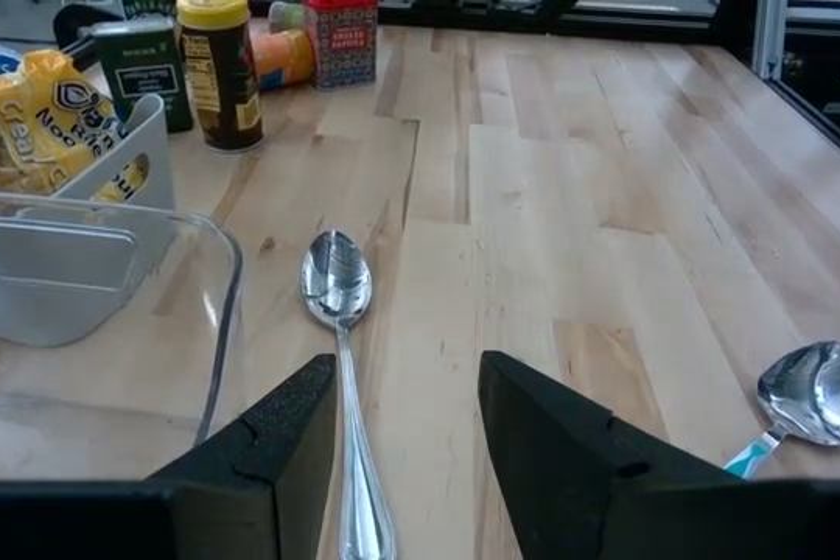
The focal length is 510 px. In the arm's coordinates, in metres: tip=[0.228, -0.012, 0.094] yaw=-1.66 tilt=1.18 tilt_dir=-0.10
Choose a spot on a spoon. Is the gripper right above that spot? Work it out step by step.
Spoon: at (336, 279)
Where the gripper would land: below the image
Offset right in the image ≈ -0.024 m
Offset up in the image ≈ 0.134 m
Image right, in the arm's axes = (cos(yaw), sin(yaw)) = (cos(-1.66), sin(-1.66)) = (-0.089, -0.996)
Image up, in the arm's axes = (-sin(yaw), cos(yaw)) = (0.996, -0.089)
Move = offset right * image right + offset up * image up = -0.024 * (-0.089, -0.996) + 0.134 * (0.996, -0.089) = (0.136, 0.012) m
New position = tip + move = (0.228, -0.012) + (0.136, 0.012) = (0.364, 0.000) m
Length of the move = sqrt(0.136^2 + 0.012^2) = 0.137 m
Lined up (within 0.02 m)? 0.137 >= 0.02, so no
